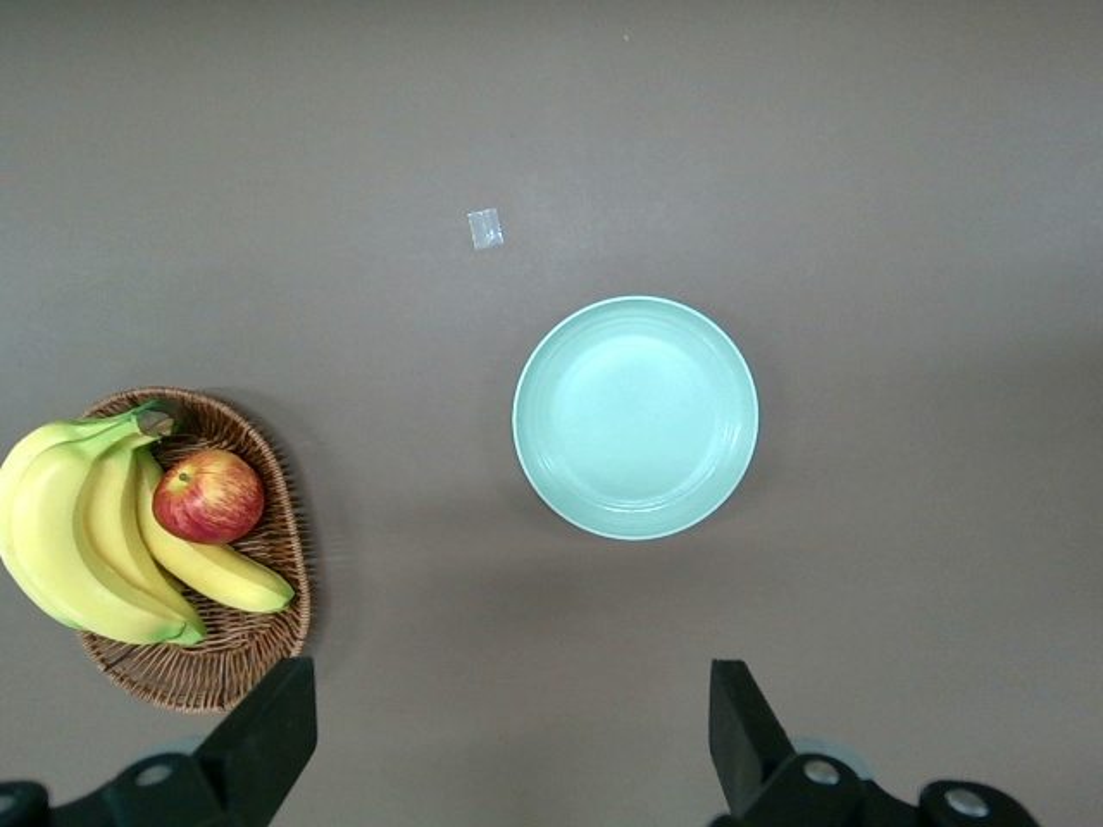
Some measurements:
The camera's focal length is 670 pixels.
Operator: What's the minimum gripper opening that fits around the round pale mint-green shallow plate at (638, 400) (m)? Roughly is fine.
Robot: Around 0.20m.
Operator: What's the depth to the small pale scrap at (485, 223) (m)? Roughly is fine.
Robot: Around 0.55m.
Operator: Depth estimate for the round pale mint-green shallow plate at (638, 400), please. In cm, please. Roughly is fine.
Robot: Around 56cm.
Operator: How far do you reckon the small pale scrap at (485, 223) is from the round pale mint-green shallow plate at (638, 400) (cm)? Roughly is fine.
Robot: Around 19cm.
